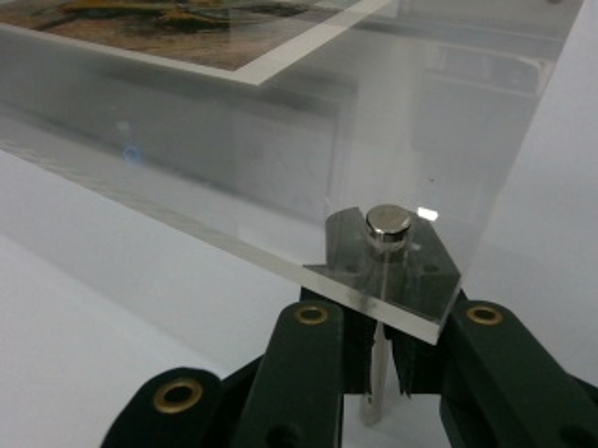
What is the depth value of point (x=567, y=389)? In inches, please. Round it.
2 in

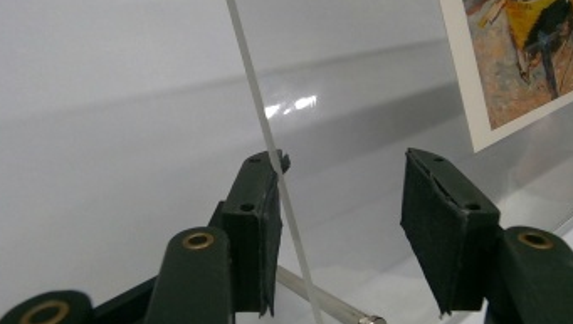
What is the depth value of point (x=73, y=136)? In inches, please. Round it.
7 in

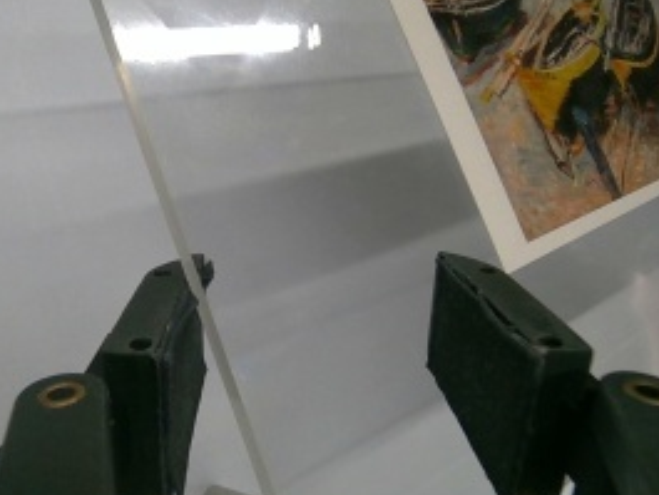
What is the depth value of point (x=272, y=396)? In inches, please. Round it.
6 in

